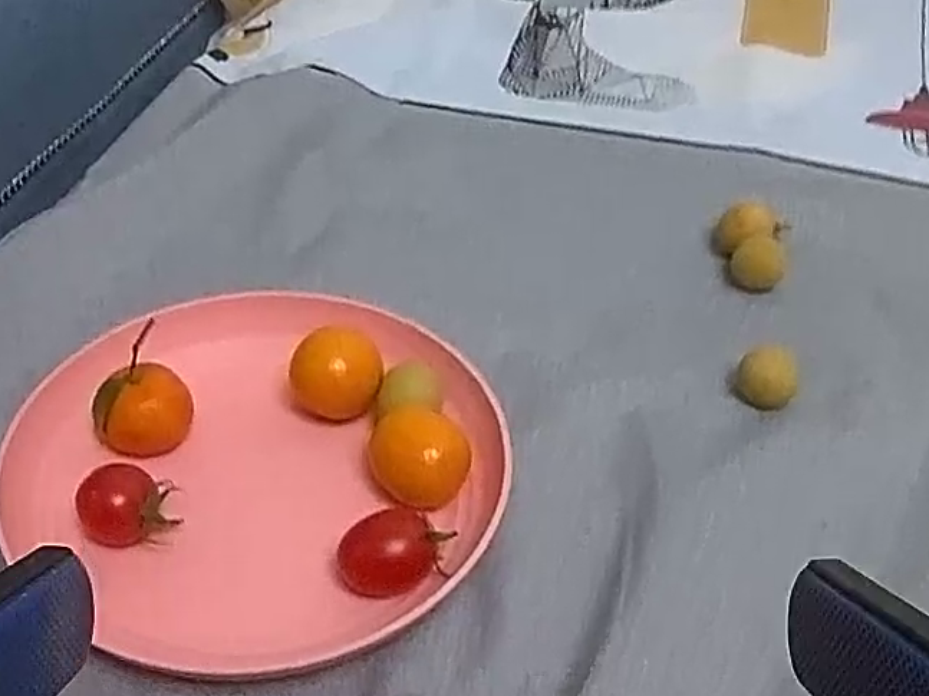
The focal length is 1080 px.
(1) Across the image, toward the pink plate @ (x=233, y=594), which way does the orange fruit @ (x=417, y=452) need to go? Left or right?
Solution: left
(2) Assuming the pink plate @ (x=233, y=594) stays put, should the orange fruit @ (x=417, y=452) be carried down or up in the picture to reach it?
Solution: down
(3) With the gripper camera view in mind, would the orange fruit @ (x=417, y=452) be wider than 2.6 centimetres? Answer yes or no.
Solution: yes
